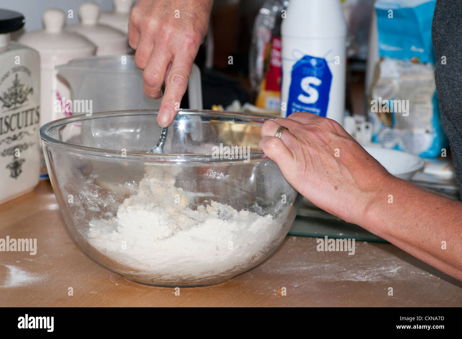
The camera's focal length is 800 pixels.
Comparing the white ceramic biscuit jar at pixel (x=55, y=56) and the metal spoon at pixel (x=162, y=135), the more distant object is the white ceramic biscuit jar.
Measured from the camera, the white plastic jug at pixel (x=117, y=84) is 974 mm away.
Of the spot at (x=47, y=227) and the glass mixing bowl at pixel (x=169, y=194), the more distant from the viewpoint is the spot at (x=47, y=227).
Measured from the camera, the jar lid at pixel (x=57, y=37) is 1032 mm away.
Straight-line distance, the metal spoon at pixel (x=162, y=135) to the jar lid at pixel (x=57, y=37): 265 mm.
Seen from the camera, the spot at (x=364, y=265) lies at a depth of 851 mm.
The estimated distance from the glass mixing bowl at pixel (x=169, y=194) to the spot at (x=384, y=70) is 503 mm.
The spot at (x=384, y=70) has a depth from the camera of 1157 mm.
